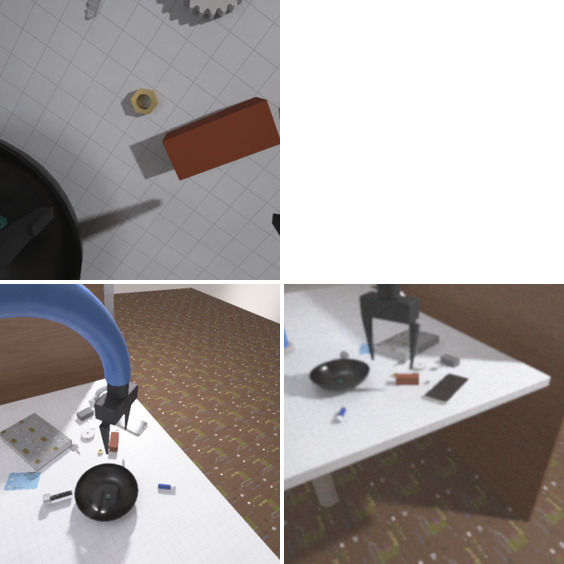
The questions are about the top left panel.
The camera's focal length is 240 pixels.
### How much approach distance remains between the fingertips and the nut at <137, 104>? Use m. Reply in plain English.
Something like 0.059 m.

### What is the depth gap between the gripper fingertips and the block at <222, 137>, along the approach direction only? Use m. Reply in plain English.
0.038 m along the approach axis.

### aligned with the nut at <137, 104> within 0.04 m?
nope

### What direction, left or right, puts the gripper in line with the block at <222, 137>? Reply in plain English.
That's right.

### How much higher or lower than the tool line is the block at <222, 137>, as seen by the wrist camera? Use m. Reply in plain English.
Offset is 0.031 m up.

